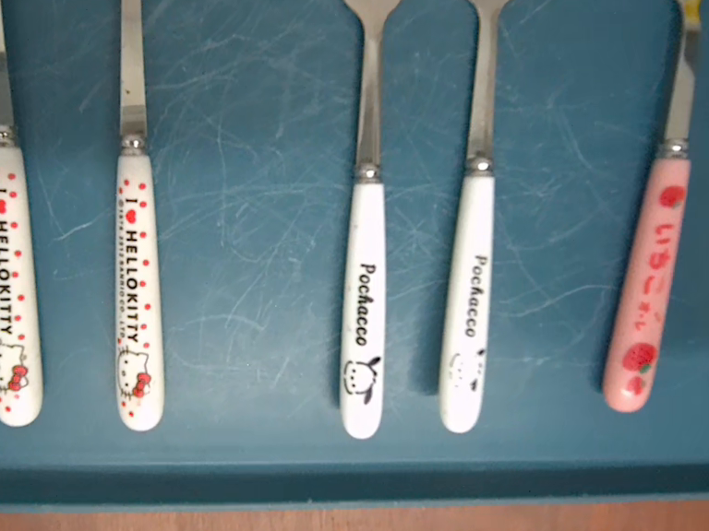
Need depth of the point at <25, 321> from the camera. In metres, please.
0.171 m from the camera.

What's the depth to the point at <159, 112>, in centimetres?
Somewhere near 18.0 cm.

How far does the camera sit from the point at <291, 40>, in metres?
Roughly 0.188 m.

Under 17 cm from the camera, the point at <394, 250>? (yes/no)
No

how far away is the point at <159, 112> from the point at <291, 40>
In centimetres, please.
I'd say 4.5 cm.

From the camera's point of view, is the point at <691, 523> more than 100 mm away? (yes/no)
Yes

